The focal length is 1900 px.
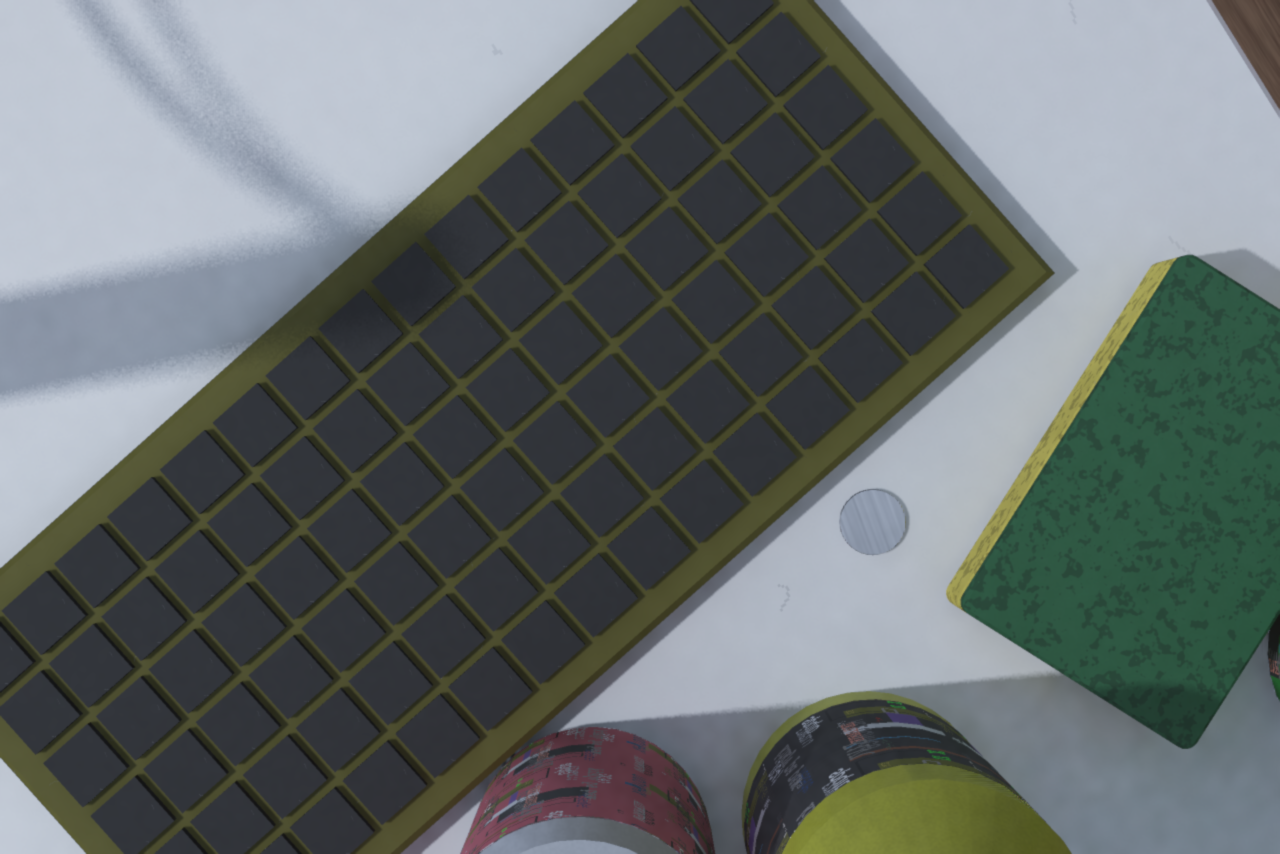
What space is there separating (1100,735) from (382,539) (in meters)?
0.205

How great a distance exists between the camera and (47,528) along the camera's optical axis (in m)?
0.514

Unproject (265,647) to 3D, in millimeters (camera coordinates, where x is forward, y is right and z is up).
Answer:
(513, -101, -60)

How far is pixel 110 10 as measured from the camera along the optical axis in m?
0.525

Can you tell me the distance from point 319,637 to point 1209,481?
23.9 centimetres

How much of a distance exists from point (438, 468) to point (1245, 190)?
0.771 ft

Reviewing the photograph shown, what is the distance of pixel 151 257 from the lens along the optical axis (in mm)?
526

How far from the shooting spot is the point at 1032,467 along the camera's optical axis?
51.3 centimetres

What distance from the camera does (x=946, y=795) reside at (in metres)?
0.400

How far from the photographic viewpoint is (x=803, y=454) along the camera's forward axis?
51.2cm

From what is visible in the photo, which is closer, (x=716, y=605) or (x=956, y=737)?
(x=956, y=737)

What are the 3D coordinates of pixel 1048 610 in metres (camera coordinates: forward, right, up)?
(0.496, 0.107, -0.048)

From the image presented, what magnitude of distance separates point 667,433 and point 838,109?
0.322ft

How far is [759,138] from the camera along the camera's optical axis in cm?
50.8

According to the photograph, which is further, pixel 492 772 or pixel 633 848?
pixel 492 772

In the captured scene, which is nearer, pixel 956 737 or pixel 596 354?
pixel 956 737

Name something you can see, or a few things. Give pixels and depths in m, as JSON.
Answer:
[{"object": "coin", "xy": [872, 522], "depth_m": 0.524}, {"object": "keyboard", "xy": [498, 443], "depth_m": 0.512}]

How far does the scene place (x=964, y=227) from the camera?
1.678 ft
